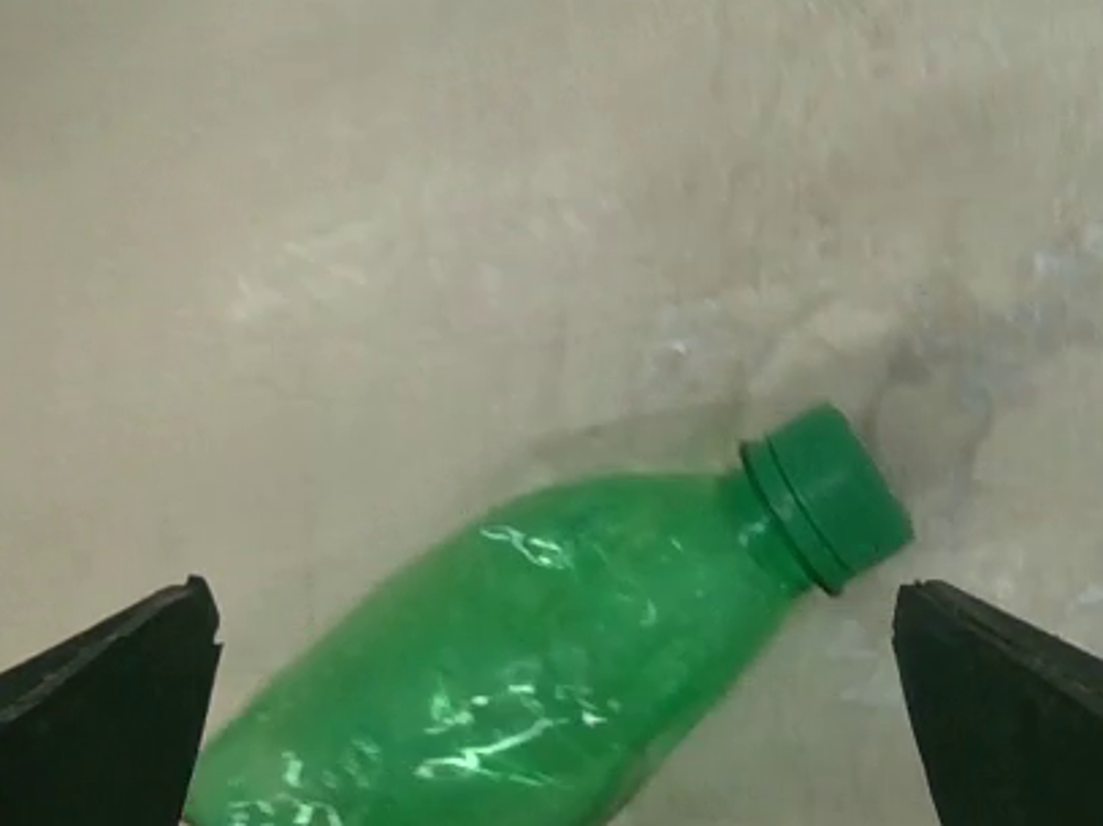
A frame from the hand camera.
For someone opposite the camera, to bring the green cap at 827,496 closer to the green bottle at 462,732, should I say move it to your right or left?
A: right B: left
A
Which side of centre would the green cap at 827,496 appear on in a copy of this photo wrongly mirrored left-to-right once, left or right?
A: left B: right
A
